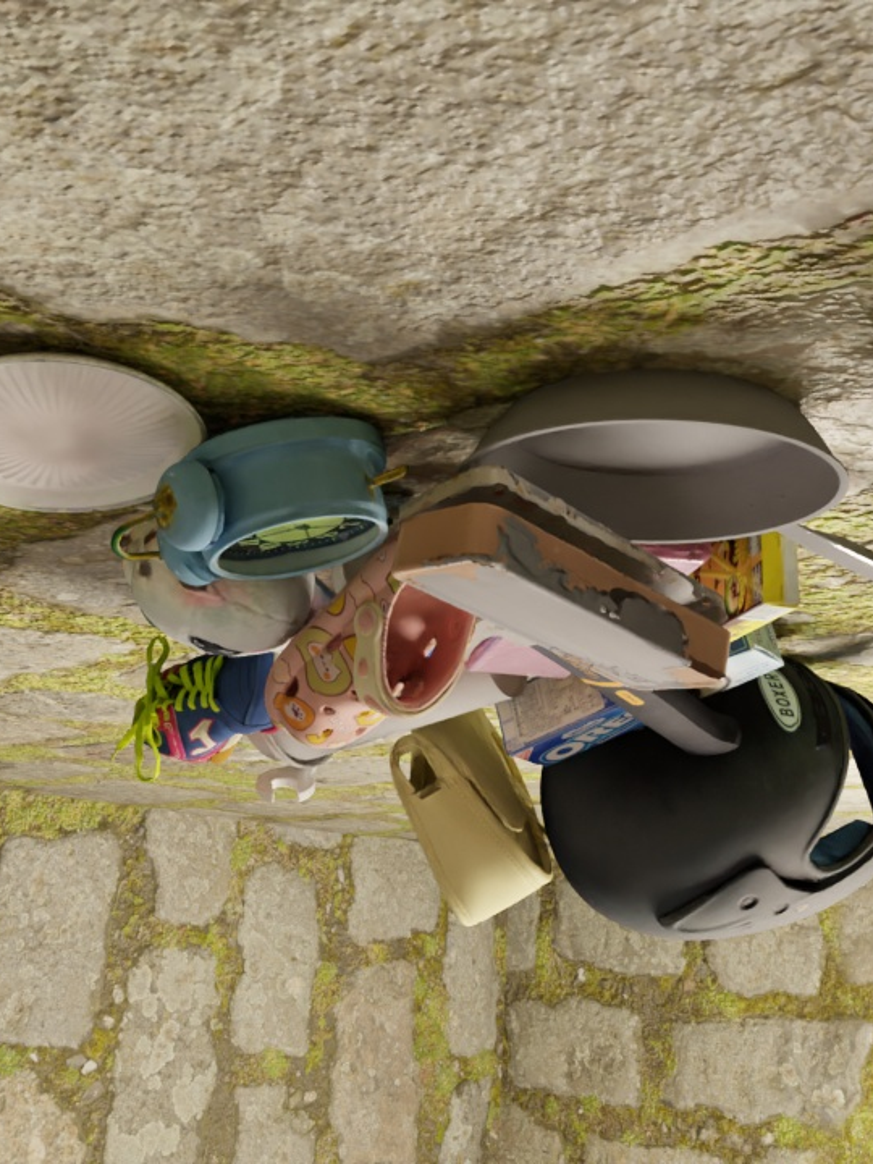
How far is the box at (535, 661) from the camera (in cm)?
101.2
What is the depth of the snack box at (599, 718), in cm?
114.5
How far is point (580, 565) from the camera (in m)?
0.783
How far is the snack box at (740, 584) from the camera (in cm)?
97.2
